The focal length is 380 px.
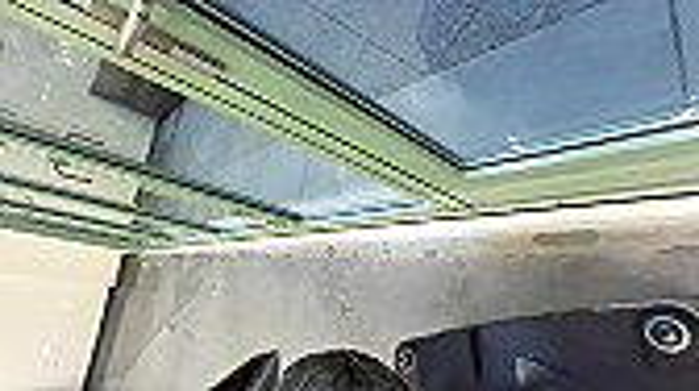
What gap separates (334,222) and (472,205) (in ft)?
2.106

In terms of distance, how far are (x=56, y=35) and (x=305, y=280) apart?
55.96 inches

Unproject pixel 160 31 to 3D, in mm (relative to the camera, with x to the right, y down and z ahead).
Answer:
(-282, -246, 562)

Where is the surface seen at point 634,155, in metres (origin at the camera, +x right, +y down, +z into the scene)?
(0.590, -0.081, 0.773)

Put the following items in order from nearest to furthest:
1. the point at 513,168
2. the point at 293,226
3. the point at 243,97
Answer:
the point at 243,97 → the point at 513,168 → the point at 293,226

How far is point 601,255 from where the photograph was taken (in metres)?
0.944

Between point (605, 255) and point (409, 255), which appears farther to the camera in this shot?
point (409, 255)

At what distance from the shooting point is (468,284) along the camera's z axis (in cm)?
118.4

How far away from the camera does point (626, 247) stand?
91.2cm

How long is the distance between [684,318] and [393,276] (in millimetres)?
893

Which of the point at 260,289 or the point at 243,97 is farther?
the point at 260,289

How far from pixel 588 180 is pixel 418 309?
2.212 feet

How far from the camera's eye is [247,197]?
5.353 feet

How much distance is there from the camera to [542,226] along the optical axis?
106.4 centimetres

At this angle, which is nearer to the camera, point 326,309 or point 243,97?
point 243,97

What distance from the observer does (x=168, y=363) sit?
107.22 inches

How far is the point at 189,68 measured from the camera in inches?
25.08

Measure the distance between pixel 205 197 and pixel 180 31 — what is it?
3.414 ft

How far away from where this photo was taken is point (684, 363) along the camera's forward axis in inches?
23.99

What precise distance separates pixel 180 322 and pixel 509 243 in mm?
2490

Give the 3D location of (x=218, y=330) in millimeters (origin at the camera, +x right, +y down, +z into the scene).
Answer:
(-797, 834, 2307)

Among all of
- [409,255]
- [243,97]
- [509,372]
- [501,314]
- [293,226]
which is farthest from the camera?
[293,226]

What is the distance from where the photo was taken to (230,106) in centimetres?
74.1
